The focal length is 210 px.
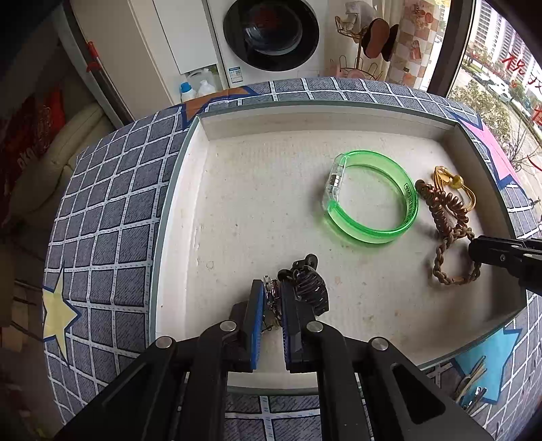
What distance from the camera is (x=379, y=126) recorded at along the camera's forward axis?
0.575 ft

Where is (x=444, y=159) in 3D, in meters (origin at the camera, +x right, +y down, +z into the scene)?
(0.190, -0.080, 0.162)

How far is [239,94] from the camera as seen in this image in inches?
8.85

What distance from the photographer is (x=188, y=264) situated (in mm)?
144

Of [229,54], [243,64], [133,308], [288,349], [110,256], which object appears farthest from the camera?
[243,64]

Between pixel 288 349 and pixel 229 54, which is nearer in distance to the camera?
pixel 288 349

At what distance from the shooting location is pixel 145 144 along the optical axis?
216 mm

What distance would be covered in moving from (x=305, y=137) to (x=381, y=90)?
0.173 metres

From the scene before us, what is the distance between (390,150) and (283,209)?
125 millimetres

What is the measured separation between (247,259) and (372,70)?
1.442m

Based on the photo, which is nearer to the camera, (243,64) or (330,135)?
(330,135)

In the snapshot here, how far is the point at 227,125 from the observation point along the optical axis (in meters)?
0.178

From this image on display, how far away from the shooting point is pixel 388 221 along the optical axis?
0.460 ft

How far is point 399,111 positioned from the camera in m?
0.156

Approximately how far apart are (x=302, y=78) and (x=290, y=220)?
21.5cm

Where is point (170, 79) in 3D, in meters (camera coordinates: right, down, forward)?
(-0.526, -0.781, 0.764)

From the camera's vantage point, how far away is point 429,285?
0.386ft

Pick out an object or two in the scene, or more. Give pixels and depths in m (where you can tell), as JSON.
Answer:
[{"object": "white tray", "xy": [190, 203], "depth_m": 0.157}, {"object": "braided tan bracelet", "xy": [440, 261]}, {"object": "small silver jewelled clip", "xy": [271, 294], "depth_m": 0.120}, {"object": "copper coil hair tie", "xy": [440, 203]}, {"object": "green bangle", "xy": [369, 196]}, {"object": "yellow corded hair tie", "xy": [455, 184]}]
